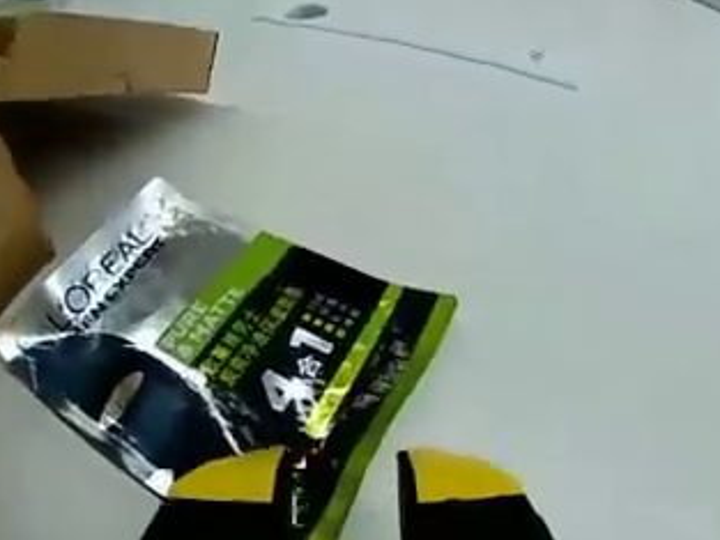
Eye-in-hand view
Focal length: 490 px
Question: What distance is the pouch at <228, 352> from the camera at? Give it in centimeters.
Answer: 17.4 centimeters

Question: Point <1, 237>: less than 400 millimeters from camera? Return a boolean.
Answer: true

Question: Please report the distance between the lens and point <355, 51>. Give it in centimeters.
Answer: 34.9 centimeters

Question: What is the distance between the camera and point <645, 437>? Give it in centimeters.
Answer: 15.4 centimeters

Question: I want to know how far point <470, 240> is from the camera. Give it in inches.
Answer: 8.6 inches

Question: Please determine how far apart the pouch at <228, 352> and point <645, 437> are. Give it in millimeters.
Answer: 162 millimeters

